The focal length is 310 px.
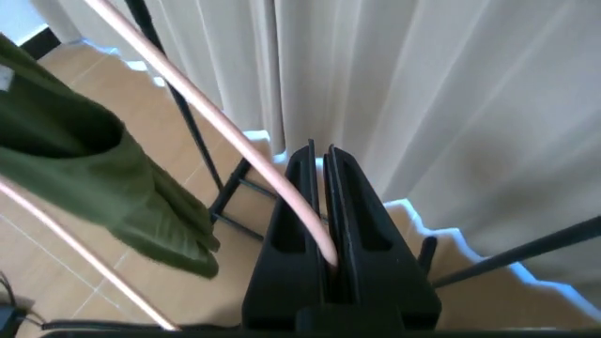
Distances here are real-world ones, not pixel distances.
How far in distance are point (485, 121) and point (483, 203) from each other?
0.357 metres

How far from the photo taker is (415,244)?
1.073 m

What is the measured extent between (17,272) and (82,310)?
11.42 inches

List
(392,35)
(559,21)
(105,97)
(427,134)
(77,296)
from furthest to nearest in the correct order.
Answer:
(105,97)
(77,296)
(427,134)
(392,35)
(559,21)

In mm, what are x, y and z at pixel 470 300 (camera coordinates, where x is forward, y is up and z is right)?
(969, -426, 555)

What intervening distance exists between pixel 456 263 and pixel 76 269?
130.6 centimetres

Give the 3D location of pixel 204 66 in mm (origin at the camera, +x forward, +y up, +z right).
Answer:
(967, 319, -291)

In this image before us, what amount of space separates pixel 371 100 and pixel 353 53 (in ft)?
0.496

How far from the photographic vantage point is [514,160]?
0.697m

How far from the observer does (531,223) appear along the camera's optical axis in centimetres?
83.4

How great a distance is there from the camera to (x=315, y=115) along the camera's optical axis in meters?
0.891

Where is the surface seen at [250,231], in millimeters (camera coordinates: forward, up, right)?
(1075, -223, -163)

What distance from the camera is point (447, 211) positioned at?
102.3 centimetres

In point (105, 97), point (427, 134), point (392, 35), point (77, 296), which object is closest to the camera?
point (392, 35)

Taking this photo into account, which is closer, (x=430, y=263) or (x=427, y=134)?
(x=427, y=134)

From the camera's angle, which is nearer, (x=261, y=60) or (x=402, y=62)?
(x=402, y=62)

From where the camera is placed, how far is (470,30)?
51.9 centimetres

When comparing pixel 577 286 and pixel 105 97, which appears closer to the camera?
pixel 577 286

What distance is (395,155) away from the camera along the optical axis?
0.921m

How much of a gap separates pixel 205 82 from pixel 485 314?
1.178 metres

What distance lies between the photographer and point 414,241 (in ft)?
3.531

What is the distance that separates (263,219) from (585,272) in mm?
1004

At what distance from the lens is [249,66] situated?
2.627 ft
